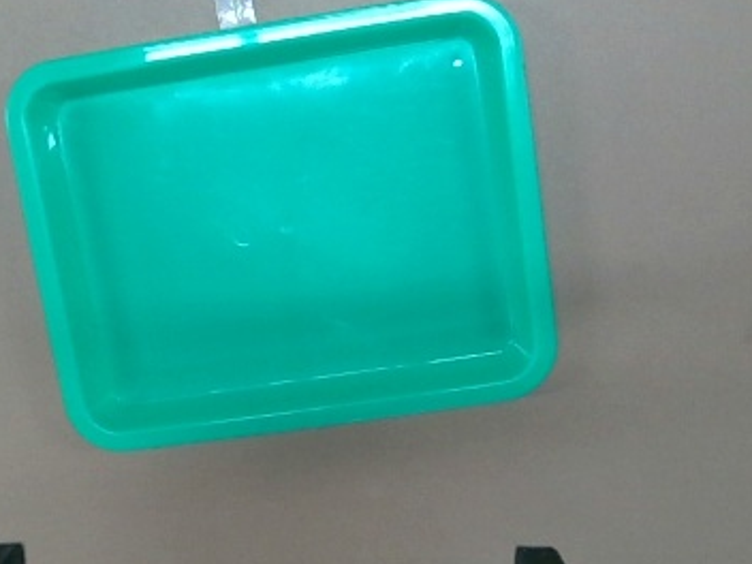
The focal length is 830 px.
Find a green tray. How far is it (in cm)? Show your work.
Position in the image: (287, 231)
Opposite edges: (34, 262), (537, 188)
Size in pixels = sqrt((537 - 34)^2 + (262 - 188)^2) = 508 px
True size ≈ 33.1 cm
Depth = focal length * true size / size in pixels = 830 * 33.1 / 508 = 54.1 cm
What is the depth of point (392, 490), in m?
0.600
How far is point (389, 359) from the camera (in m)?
0.580
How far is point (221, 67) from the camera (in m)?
0.541
